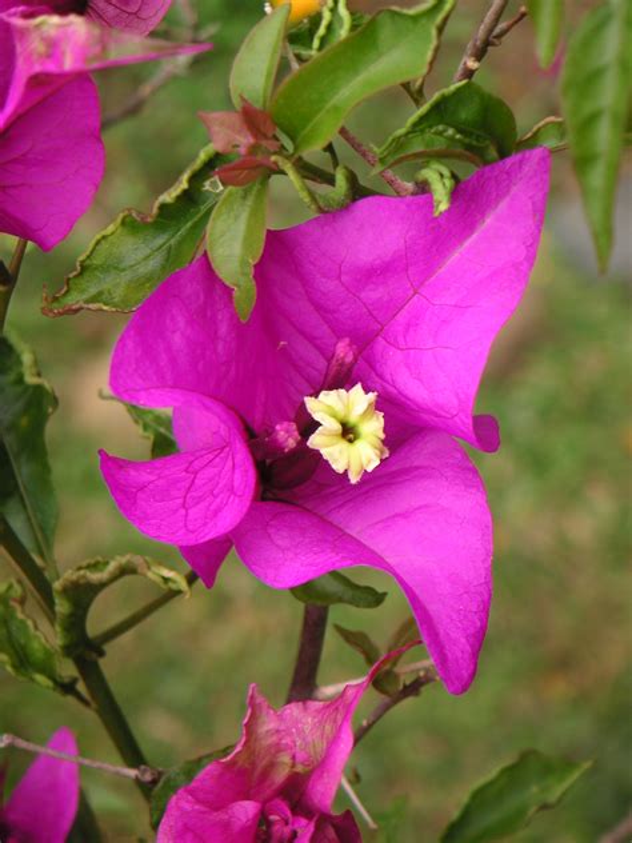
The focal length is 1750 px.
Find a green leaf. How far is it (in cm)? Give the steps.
Pixel: (142, 247)
Edges: (48, 315), (228, 160)
Apparent size = √((228 - 48)² + (315 - 160)²) = 238 px
Physical size ≈ 2.1 cm
Depth = focal length × physical size / apparent size = 1750 × 2.1 / 238 = 15.4 cm
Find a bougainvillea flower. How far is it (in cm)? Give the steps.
Pixel: (318, 346)
Edges: (210, 582), (538, 150)
Apparent size = √((538 - 210)² + (582 - 150)²) = 542 px
Physical size ≈ 5.0 cm
Depth = focal length × physical size / apparent size = 1750 × 5.0 / 542 = 16.1 cm
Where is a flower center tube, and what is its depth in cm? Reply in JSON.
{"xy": [348, 430], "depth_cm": 16.4}
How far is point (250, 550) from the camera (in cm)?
16.0
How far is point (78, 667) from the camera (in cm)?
17.8
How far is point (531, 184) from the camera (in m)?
0.149
